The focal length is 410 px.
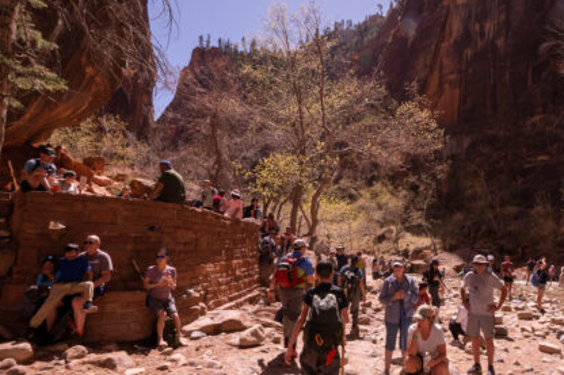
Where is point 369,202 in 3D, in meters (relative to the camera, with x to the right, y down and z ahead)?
(8.38, 1.35, 36.42)

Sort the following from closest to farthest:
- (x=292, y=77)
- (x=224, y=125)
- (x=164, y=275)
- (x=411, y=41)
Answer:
(x=164, y=275) < (x=292, y=77) < (x=224, y=125) < (x=411, y=41)

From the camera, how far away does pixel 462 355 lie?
23.3ft

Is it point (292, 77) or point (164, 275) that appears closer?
point (164, 275)

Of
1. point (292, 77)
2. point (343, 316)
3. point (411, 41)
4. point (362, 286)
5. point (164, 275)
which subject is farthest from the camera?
point (411, 41)

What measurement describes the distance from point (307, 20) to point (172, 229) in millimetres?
13283

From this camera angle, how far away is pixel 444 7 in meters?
47.8

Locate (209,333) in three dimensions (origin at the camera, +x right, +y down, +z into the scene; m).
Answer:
(-1.12, 2.52, 7.43)

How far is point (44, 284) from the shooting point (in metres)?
6.50

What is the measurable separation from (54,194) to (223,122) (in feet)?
58.9

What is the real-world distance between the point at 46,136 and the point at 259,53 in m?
8.72

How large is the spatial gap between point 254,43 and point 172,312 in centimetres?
1483

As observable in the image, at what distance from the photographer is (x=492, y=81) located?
3968cm

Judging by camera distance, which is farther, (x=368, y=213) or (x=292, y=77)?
(x=368, y=213)

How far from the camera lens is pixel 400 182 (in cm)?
4438

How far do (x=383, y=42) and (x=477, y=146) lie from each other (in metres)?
34.2

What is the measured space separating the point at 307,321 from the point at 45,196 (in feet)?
16.0

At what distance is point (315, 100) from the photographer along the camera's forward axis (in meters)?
18.8

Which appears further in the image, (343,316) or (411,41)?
(411,41)

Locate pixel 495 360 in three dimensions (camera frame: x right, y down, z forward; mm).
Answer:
(3952, 3205, 6755)

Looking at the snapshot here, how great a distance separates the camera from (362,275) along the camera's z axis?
28.6 feet

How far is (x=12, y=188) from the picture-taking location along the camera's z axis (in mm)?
9943

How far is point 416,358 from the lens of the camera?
4822 millimetres
